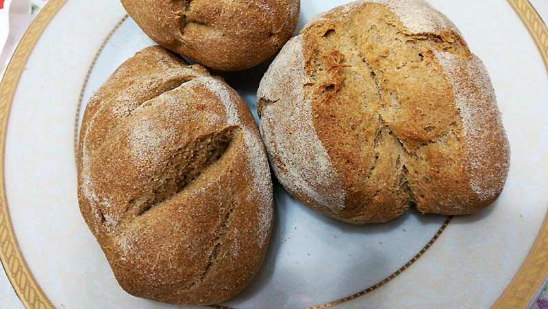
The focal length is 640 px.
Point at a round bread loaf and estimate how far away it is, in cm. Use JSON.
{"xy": [174, 180], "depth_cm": 29.4}
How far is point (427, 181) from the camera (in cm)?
29.6
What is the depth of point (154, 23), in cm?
33.0
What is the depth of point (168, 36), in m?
0.333
